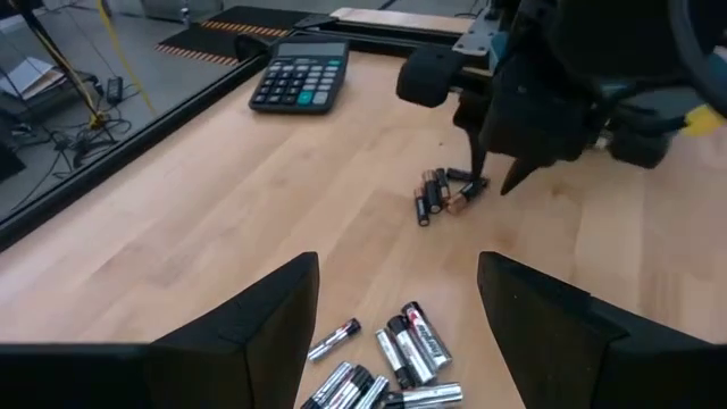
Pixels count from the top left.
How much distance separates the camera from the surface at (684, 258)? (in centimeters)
about 29.4 cm
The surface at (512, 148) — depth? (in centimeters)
about 21.7 cm
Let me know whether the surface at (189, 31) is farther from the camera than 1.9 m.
yes
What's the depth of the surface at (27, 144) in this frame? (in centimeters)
about 221.2 cm
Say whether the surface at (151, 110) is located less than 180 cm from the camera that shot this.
no
